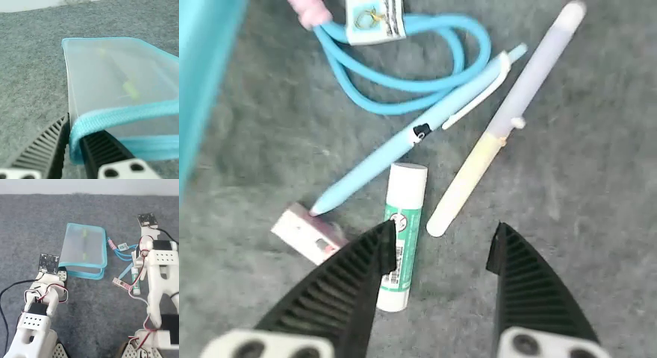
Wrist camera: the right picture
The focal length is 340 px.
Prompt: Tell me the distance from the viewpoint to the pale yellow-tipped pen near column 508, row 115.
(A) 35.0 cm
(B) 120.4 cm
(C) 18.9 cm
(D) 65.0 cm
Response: C

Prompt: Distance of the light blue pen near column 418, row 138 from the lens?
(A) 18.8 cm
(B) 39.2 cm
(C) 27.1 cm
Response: A

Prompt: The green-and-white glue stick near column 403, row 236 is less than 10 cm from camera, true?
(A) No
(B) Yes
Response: A

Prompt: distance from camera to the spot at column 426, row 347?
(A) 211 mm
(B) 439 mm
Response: A

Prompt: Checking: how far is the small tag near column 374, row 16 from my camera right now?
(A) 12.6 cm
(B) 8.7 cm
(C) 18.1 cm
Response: C

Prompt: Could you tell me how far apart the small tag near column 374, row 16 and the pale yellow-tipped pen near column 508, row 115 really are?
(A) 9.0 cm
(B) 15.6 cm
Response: A

